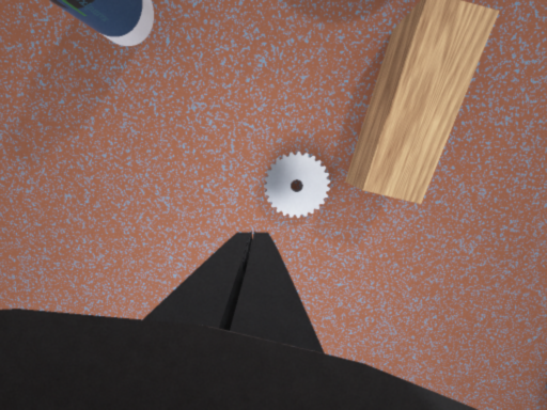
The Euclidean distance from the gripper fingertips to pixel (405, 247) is 0.17 m.
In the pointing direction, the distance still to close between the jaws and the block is 0.05 m.
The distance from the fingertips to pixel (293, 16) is 0.17 m.
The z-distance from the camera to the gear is 0.19 m.
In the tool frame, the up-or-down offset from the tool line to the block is 0.08 m up.
